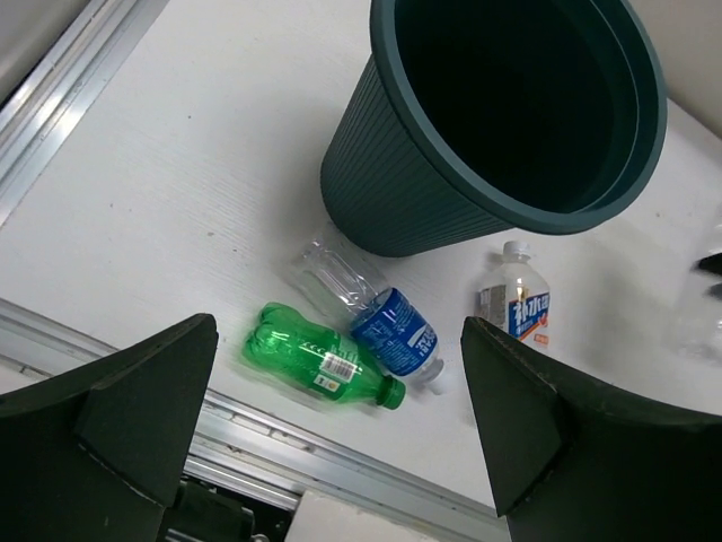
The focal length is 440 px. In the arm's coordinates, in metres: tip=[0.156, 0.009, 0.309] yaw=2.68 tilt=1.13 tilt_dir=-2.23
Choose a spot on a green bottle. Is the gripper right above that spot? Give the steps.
Green bottle: at (305, 352)
Spot straight below the gripper: (230, 353)
Gap right in the picture ≈ 0.058 m
Gap up in the picture ≈ 0.000 m
Picture right, in the arm's axes = (cos(yaw), sin(yaw)) = (cos(2.68), sin(2.68)) = (-0.895, 0.445)
Picture up, in the arm's axes = (-sin(yaw), cos(yaw)) = (-0.445, -0.895)
Move = gap right · picture right + gap up · picture up = 0.058 · (-0.895, 0.445) + 0.000 · (-0.445, -0.895) = (-0.052, 0.026) m
Target = tip + move = (0.156, 0.009) + (-0.052, 0.026) = (0.104, 0.035) m
Length of the move = √((-0.052)² + 0.026²) = 0.058 m
Lined up (within 0.02 m)? 0.058 ≥ 0.02, so no
